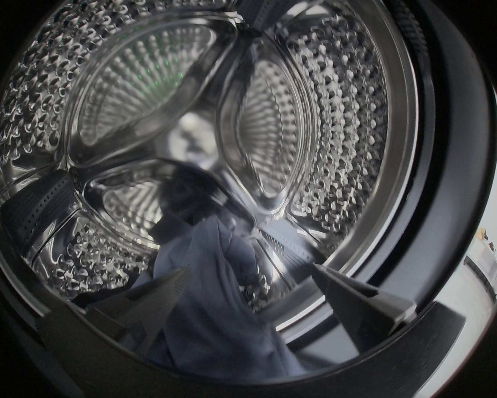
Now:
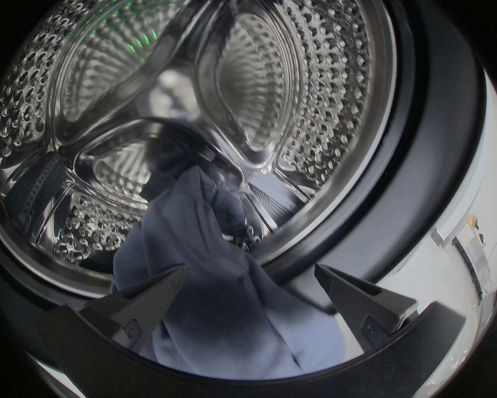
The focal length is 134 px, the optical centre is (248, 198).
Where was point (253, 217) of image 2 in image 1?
[265, 265]
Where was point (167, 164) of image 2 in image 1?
[179, 205]
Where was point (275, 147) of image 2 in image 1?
[288, 192]
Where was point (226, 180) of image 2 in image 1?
[238, 225]
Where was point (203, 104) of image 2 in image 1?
[221, 149]
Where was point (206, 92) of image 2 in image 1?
[225, 138]
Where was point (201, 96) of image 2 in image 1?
[220, 141]
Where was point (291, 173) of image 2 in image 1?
[303, 219]
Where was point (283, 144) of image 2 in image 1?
[295, 190]
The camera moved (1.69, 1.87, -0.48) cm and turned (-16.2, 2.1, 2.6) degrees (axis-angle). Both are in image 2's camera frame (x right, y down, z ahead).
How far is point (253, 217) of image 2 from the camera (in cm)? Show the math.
Match in image 1: (265, 265)
Lens distortion: small
With the camera's turn undone = (265, 265) rotated by (16.2, -2.1, -2.6) degrees = (261, 222)
Shift in x = 261 - 253 = 8 px, too small to triangulate
Depth ≈ 28.6 cm
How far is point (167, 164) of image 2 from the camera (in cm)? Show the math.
Match in image 1: (179, 205)
Lens distortion: too large to triangulate
Depth ≈ 25.0 cm
